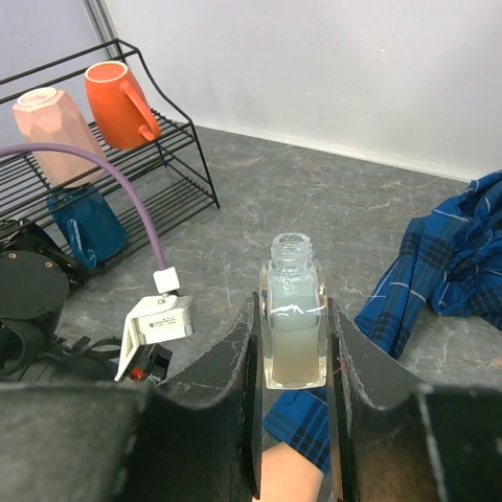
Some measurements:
A graduated filter darkens the photo progressively toward its bottom edge. Which of the orange mug or the bottle at [295, 321] gets darkened more?
The bottle

Is the list [the orange mug, the bottle at [295, 321]] already sorted by image x from largest to smallest, with x growing rightward?
No

If the left arm grips the orange mug across its width and the right arm grips the bottle at [295, 321] the same way, which arm's gripper is open wider, left arm or right arm?
Left arm

From the viewpoint of someone standing in front of the camera but facing away from the lens, on which side, right or left, does the bottle at [295, 321] sit relative to the orange mug?
Right

Should a claim that the orange mug takes up more space than the bottle at [295, 321] be corrected?
No

To crop the bottle at [295, 321] out of the photo while keeping the orange mug, which edge should you trim from: bottom or top?
Bottom

